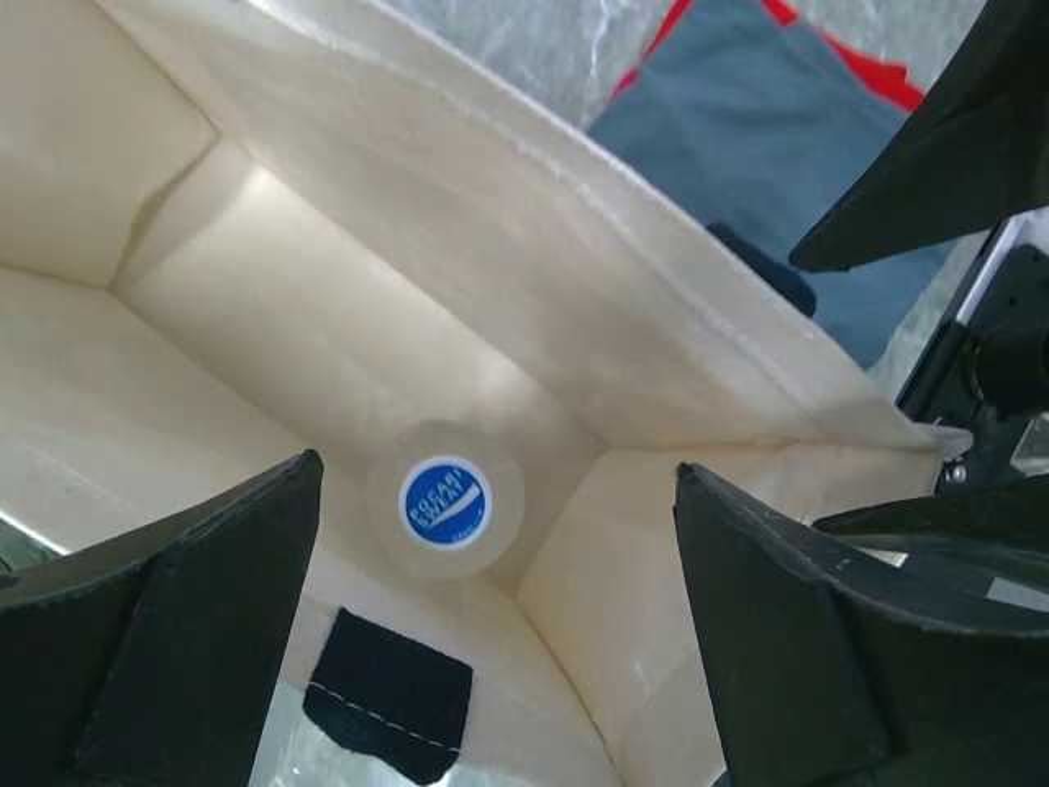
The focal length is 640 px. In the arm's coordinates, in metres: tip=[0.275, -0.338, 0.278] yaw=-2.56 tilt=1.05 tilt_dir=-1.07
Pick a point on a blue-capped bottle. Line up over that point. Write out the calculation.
Blue-capped bottle: pixel (446, 487)
Where the gripper would land: (482, 482)
Offset right in the image ≈ -0.011 m
Offset up in the image ≈ -0.001 m
Image right, in the arm's axes = (cos(yaw), sin(yaw)) = (cos(-2.56), sin(-2.56)) = (-0.836, -0.549)
Image up, in the arm's axes = (-sin(yaw), cos(yaw)) = (0.549, -0.836)
Move = offset right * image right + offset up * image up = -0.011 * (-0.836, -0.549) + (-0.001) * (0.549, -0.836) = (0.009, 0.007) m
New position = tip + move = (0.275, -0.338) + (0.009, 0.007) = (0.284, -0.331) m
Distance to move = sqrt(0.009^2 + 0.007^2) = 0.011 m
Lined up already (within 0.02 m)? 0.011 < 0.02, so yes
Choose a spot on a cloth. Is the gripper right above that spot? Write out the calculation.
Cloth: pixel (744, 118)
Where the gripper would land: (482, 482)
Offset right in the image ≈ 0.169 m
Offset up in the image ≈ 0.234 m
Image right, in the arm's axes = (cos(yaw), sin(yaw)) = (cos(-2.56), sin(-2.56)) = (-0.836, -0.549)
Image up, in the arm's axes = (-sin(yaw), cos(yaw)) = (0.549, -0.836)
Move = offset right * image right + offset up * image up = 0.169 * (-0.836, -0.549) + 0.234 * (0.549, -0.836) = (-0.013, -0.288) m
New position = tip + move = (0.275, -0.338) + (-0.013, -0.288) = (0.262, -0.626) m
Distance to move = sqrt((-0.013)^2 + (-0.288)^2) = 0.288 m
Lined up (within 0.02 m)? 0.288 >= 0.02, so no
